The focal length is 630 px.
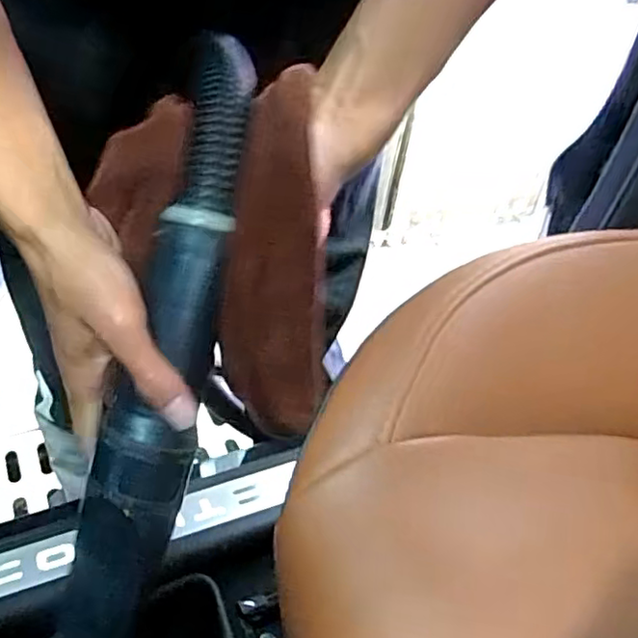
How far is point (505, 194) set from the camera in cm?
197.7

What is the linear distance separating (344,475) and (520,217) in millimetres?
1840

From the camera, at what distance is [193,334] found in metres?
0.33

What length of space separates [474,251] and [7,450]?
146.9 cm

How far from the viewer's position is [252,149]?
0.34m

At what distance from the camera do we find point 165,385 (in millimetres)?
311

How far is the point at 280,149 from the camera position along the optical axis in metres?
0.34

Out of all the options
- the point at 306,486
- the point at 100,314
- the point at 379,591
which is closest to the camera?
the point at 379,591

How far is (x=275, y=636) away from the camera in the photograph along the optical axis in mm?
429

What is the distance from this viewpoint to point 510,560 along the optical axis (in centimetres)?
22.3

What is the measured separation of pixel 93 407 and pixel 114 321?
0.07 m

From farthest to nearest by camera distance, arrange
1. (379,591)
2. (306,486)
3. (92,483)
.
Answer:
(92,483), (306,486), (379,591)

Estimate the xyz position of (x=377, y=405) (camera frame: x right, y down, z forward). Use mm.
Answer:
(20, 34, 248)

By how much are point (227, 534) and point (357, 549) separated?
0.32m

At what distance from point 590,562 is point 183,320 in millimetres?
205

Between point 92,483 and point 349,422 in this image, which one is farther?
point 92,483

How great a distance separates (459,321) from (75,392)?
0.20m

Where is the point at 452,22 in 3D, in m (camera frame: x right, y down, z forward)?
(0.064, -0.153, 0.366)

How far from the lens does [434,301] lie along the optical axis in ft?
0.92

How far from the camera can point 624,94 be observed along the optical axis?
0.69m

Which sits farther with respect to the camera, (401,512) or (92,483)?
(92,483)

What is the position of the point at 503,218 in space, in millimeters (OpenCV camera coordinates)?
(493, -275, 1985)
